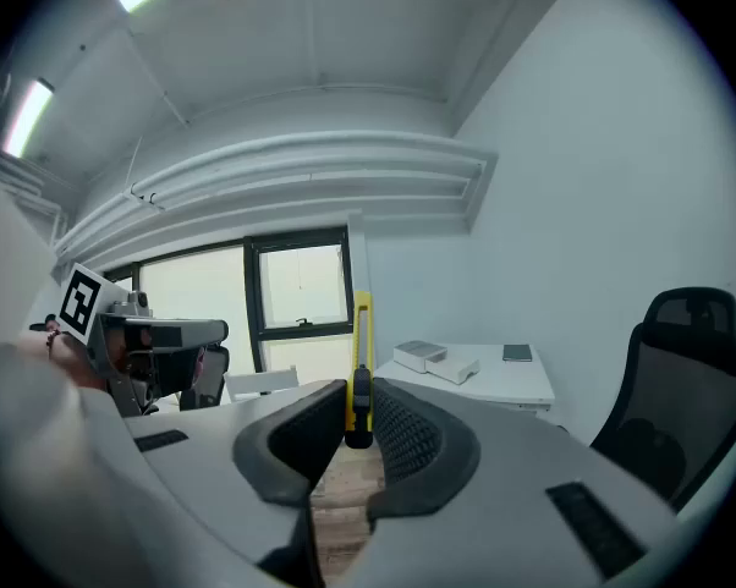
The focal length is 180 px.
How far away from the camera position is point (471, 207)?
1360mm

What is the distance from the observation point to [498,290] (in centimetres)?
120.4

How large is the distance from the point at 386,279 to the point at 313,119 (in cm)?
137.8

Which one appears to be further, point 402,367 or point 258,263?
point 258,263

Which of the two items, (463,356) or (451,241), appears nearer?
(463,356)

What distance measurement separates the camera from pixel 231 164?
81.2cm

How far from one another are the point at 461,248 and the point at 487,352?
893 mm

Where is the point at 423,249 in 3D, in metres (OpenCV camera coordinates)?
(0.444, -0.349, 1.412)

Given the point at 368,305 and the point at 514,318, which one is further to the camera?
the point at 514,318

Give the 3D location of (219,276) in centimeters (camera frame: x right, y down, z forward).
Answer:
(-139.2, -15.2, 144.6)

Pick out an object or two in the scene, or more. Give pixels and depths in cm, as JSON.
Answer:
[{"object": "black slider", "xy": [362, 394], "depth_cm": 10.4}]

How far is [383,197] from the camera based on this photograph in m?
1.39

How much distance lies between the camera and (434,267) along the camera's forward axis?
4.659 feet

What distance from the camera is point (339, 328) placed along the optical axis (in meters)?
1.56

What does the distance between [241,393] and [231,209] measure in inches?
52.40

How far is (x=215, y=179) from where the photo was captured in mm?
869

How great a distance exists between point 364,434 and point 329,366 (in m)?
1.64

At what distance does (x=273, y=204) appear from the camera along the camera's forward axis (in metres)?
1.24
